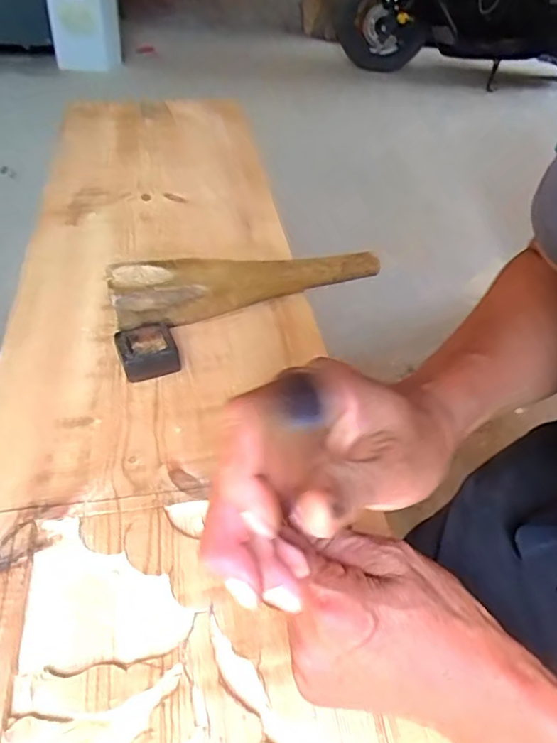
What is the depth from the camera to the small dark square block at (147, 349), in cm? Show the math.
Opposite edges: (119, 359), (176, 345)
True size parallel to the image plane ≈ 5.2 cm
Apparent size = √((176 - 119)² + (359 - 345)²) = 59 px
Focal length ≈ 560 px
Distance from the camera = focal length · true size / apparent size = 560 · 5.2 / 59 = 49.4 cm
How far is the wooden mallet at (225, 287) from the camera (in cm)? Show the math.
Opposite edges: (109, 291), (379, 272)
True size parallel to the image plane ≈ 27.2 cm
Apparent size = √((379 - 109)² + (291 - 272)²) = 271 px
Distance from the camera = focal length · true size / apparent size = 560 · 27.2 / 271 = 56.2 cm
